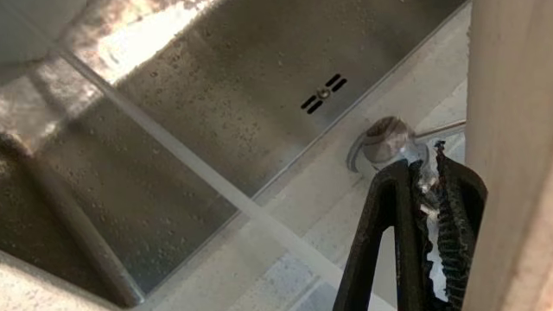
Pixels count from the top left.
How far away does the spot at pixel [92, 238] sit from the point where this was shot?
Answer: 50.4 centimeters
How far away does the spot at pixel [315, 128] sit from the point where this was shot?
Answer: 50.9 centimeters
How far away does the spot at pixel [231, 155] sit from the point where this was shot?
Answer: 51.5 centimeters
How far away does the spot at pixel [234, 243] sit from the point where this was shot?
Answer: 49.3 centimeters
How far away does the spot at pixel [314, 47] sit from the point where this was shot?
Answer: 54.5 centimeters
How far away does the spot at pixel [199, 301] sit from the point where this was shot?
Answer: 50.8 centimeters
